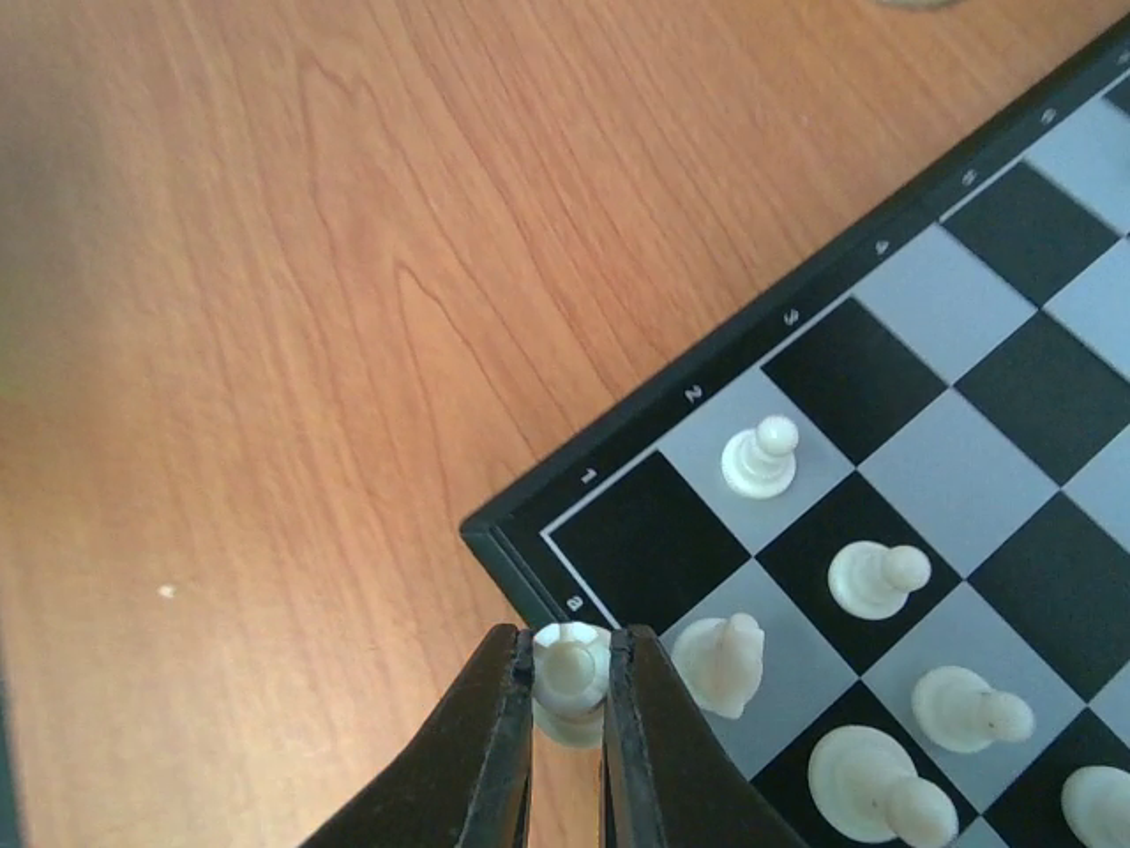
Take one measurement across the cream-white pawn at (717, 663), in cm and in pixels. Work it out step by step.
Actual size ≈ 1.8 cm
Edges: (717, 619), (717, 712)
Apparent size = 712 − 619 = 93 px
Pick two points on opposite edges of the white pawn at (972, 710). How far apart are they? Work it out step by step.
Actual size ≈ 1.5 cm
Edges: (951, 750), (987, 683)
Apparent size = √((987 − 951)² + (750 − 683)²) = 76 px
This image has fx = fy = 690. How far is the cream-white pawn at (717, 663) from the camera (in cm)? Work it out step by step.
Depth = focal length × actual size / apparent size = 690 × 1.8 / 93 = 13.4 cm
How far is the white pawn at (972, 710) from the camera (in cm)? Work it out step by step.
Depth = focal length × actual size / apparent size = 690 × 1.5 / 76 = 13.6 cm
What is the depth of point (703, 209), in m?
0.196
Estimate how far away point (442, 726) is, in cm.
6.5
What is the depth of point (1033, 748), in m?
0.134
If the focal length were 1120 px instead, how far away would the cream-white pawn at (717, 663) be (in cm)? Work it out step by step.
Depth = focal length × actual size / apparent size = 1120 × 1.8 / 93 = 21.7 cm
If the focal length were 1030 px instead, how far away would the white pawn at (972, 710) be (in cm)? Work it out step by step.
Depth = focal length × actual size / apparent size = 1030 × 1.5 / 76 = 20.3 cm
